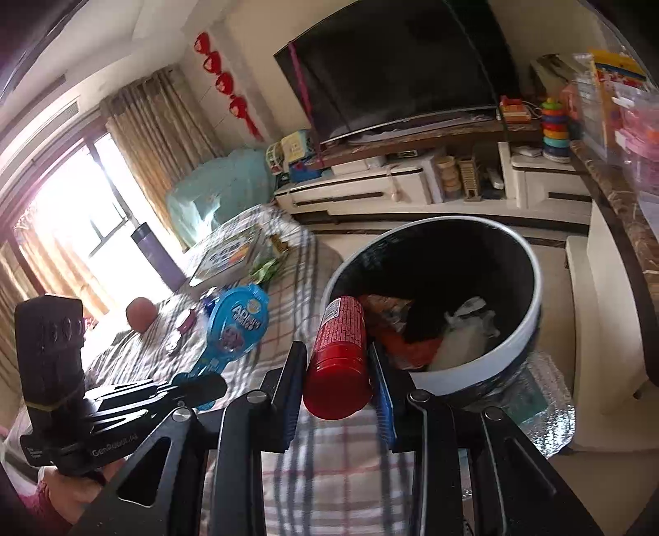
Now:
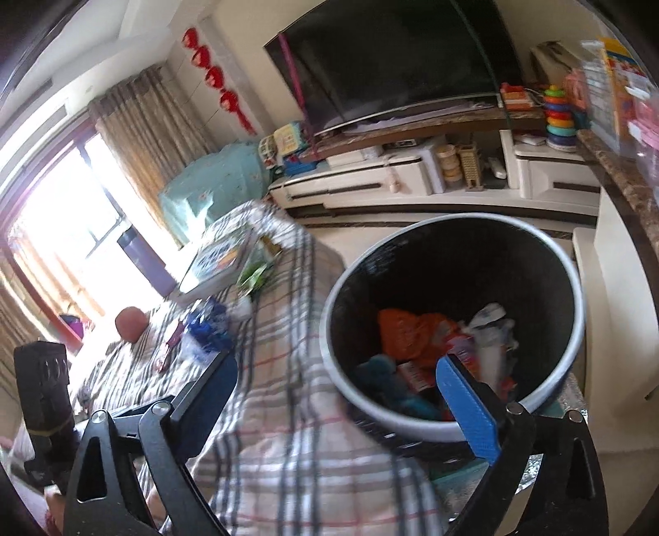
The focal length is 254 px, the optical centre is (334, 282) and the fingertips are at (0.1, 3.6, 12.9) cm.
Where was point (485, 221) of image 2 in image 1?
[467, 222]
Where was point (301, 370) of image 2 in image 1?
[304, 342]
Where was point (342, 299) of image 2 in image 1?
[341, 285]
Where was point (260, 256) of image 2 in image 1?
[269, 252]
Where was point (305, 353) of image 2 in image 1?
[307, 329]
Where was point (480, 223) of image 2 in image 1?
[462, 224]
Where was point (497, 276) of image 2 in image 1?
[480, 272]
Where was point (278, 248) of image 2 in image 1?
[285, 246]
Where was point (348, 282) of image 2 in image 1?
[346, 271]
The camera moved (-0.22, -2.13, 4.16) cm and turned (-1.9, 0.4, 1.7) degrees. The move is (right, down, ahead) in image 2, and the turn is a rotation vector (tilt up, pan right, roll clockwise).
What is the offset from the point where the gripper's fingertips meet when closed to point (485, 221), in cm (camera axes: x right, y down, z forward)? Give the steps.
Same point in image 1: (467, 222)
Lens distortion: too large to triangulate
Estimated depth ≈ 20.6 cm
Right of the camera ≈ 14.4 cm
Down from the camera ≈ -5.9 cm
From the fingertips = (right, down, depth) − fingertips = (14.4, -5.9, 20.6) − (0.1, 3.6, 12.9) = (14.3, -9.5, 7.7) cm
Between the fingers? no
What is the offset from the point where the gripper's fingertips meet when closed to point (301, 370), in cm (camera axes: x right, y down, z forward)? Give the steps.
Same point in image 1: (304, 342)
Lens distortion: small
With the camera's turn undone = (304, 342) rotated by (1.9, -0.4, -1.7) degrees = (304, 334)
Disparity in y = 334 − 370 = -36 px
Pixels from centre = 334 − 282 = 52 px
Depth = (focal length × move down − pixels from centre × move ahead) / disparity = (254 × (-2.13) − 52 × 4.16) / (-36) = (-541.02 − 216.32) / (-36) = -757.34 / (-36) = 21.0 cm
Right of the camera ≈ -2.8 cm
Down from the camera ≈ 7.6 cm
From the fingertips = (right, down, depth) − fingertips = (-2.8, 7.6, 21.0) − (0.1, 3.6, 12.9) = (-2.9, 4.0, 8.1) cm
Between the fingers? no
